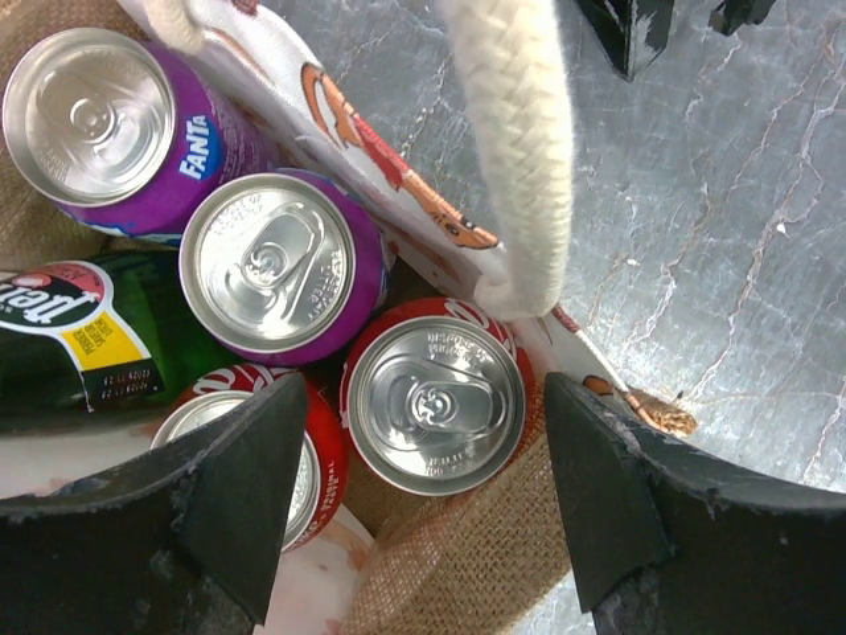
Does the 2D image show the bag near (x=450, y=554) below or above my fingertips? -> below
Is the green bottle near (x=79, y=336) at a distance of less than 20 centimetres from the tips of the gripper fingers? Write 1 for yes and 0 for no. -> 1
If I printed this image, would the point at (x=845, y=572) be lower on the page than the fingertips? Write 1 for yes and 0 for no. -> 1
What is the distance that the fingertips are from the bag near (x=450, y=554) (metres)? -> 0.05
